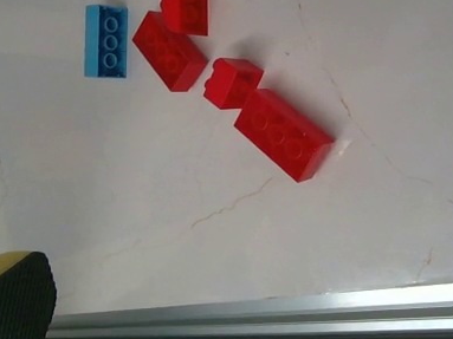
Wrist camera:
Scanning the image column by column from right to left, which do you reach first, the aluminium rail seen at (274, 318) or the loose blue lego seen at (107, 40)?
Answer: The aluminium rail
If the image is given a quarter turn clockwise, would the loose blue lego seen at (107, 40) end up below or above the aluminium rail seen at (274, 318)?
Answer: Above
